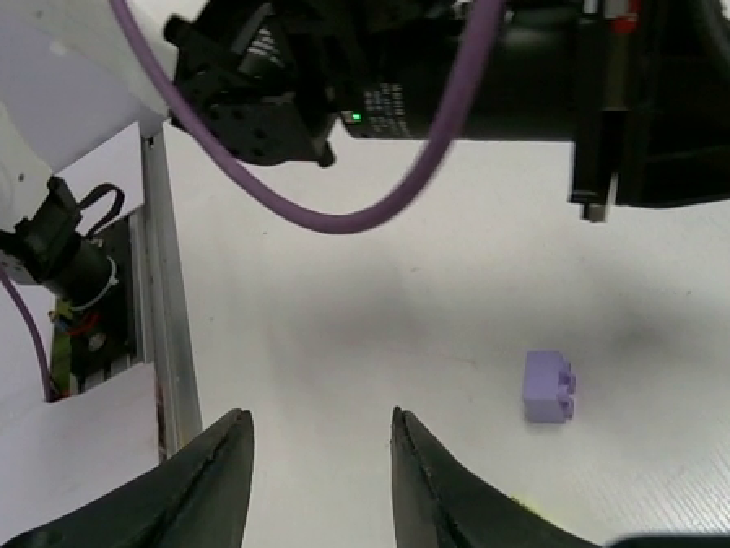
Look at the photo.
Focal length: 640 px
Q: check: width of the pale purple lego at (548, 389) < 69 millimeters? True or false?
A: True.
